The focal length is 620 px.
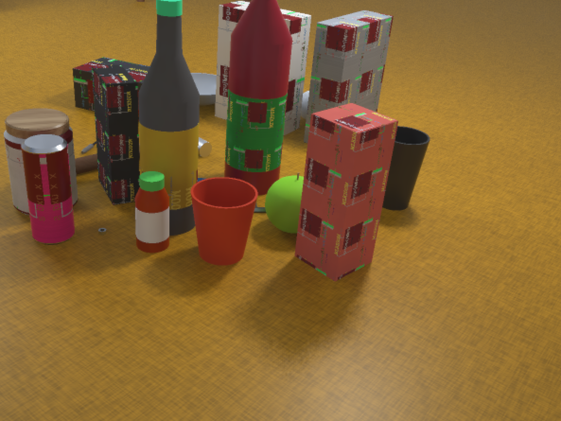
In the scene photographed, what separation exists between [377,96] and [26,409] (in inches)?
34.88

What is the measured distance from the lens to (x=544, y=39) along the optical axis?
7.033 ft

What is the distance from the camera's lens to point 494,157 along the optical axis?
3.834ft

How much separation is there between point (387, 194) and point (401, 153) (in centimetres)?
7.3

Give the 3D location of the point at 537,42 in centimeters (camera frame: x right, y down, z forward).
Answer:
(86.3, -56.5, 209.5)

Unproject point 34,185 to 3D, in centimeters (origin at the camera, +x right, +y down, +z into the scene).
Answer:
(-29.8, -3.0, 73.9)

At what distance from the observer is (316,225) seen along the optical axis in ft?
2.505

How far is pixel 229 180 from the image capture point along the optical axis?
79.4 cm

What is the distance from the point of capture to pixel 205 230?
750mm

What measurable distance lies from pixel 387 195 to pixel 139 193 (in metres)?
0.380

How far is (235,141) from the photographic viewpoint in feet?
3.012

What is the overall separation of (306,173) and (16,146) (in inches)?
14.79

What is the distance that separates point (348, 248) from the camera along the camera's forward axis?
758mm

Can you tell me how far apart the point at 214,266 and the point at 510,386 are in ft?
1.191

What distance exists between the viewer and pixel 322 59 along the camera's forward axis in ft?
3.506

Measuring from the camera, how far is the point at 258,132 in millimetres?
901

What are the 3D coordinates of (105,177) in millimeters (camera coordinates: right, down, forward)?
(-257, -49, 900)

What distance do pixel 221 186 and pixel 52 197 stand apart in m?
0.210
